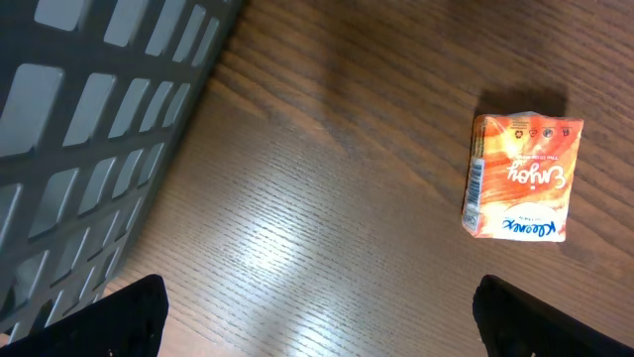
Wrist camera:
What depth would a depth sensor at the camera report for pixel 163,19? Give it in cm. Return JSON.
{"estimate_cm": 11.7}
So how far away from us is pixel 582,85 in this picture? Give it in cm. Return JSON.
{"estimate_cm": 20.0}
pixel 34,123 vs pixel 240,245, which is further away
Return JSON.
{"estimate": "pixel 240,245"}
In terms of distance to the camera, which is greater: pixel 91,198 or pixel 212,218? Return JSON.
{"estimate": "pixel 212,218"}
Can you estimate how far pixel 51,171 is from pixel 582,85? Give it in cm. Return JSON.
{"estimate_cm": 27.5}
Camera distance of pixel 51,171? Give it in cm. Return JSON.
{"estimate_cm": 10.1}
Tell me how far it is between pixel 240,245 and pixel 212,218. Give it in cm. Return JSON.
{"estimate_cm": 2.8}
